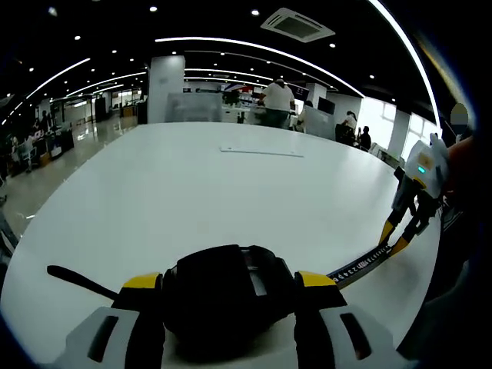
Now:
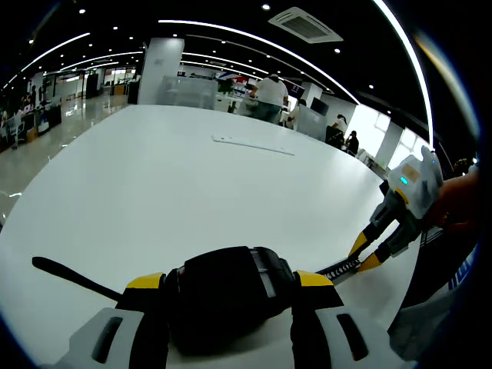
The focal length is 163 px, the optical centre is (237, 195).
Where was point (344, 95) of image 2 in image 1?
[348, 91]
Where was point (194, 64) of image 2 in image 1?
[198, 80]
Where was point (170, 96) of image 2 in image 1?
[178, 113]
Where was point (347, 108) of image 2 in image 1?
[354, 103]
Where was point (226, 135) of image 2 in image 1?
[233, 145]
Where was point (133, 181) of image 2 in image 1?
[142, 196]
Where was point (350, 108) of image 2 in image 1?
[356, 103]
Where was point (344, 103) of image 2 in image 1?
[350, 98]
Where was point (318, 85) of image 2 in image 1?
[322, 84]
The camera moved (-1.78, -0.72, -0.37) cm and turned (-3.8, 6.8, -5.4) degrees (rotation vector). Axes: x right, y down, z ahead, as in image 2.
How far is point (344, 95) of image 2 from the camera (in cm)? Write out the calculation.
Match in image 1: (348, 91)
Lens distortion: too large to triangulate
Estimated depth ≈ 456.8 cm
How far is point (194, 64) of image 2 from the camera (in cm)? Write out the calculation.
Match in image 1: (198, 80)
Lens distortion: too large to triangulate
Estimated depth ≈ 476.1 cm
